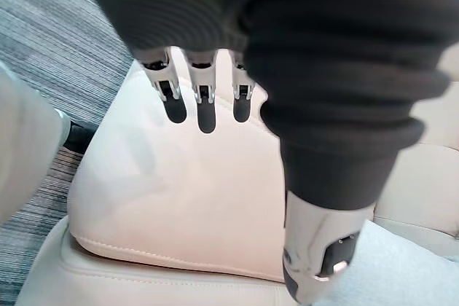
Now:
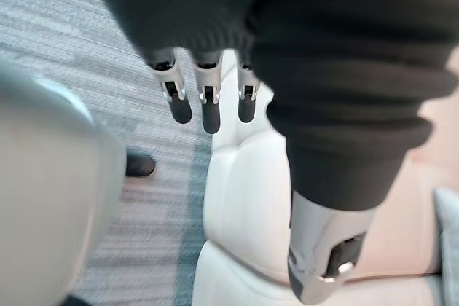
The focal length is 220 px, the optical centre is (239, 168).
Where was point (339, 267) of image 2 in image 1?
on the gripper
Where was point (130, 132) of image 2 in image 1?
[19, 59]
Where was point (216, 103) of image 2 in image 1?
moved
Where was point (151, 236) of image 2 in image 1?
hidden
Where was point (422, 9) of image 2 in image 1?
on the gripper
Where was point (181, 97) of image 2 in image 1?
on the gripper
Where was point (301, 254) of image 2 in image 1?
on the gripper
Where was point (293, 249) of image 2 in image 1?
on the gripper
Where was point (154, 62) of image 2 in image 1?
on the gripper
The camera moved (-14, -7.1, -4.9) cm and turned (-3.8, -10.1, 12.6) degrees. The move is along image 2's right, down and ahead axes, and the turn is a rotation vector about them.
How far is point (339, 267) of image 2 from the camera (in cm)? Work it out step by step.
Match in image 1: it moves with the camera, so can't triangulate
Depth ≈ 6.9 cm
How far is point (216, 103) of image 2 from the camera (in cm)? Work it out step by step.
Match in image 1: it moved, so can't triangulate
Depth ≈ 16.9 cm
